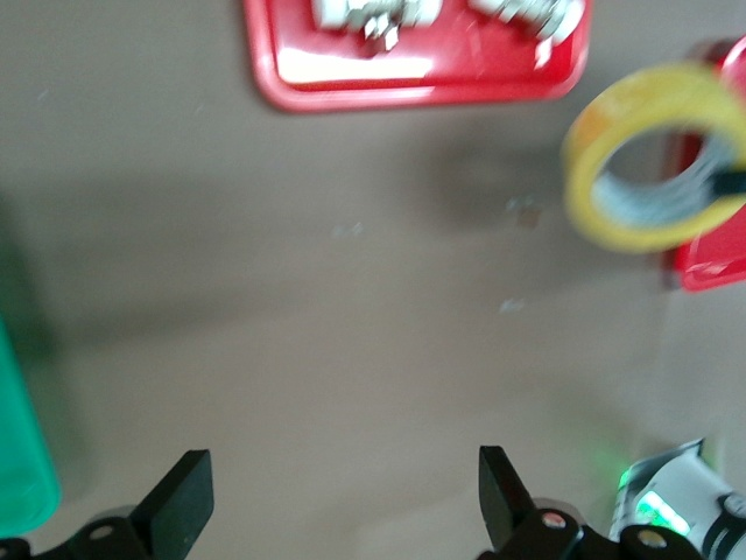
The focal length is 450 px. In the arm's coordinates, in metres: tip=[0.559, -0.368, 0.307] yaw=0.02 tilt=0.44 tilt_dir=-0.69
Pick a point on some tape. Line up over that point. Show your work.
Tape: at (579, 158)
Going straight down, the gripper lands at: (256, 240)
Error right in the image ~ 0.226 m
Error up in the image ~ 0.081 m
Image right, in the arm's axes = (cos(yaw), sin(yaw)) = (cos(0.02), sin(0.02)) = (1.000, 0.020)
Image up, in the arm's axes = (-sin(yaw), cos(yaw)) = (-0.020, 1.000)
Move = error right * image right + error up * image up = 0.226 * (1.000, 0.020) + 0.081 * (-0.020, 1.000) = (0.224, 0.086) m
Goal = tip + move = (0.559, -0.368) + (0.224, 0.086) = (0.783, -0.282) m
Distance to move = sqrt(0.224**2 + 0.086**2) = 0.240 m
Lined up already (within 0.02 m)? 0.240 >= 0.02, so no
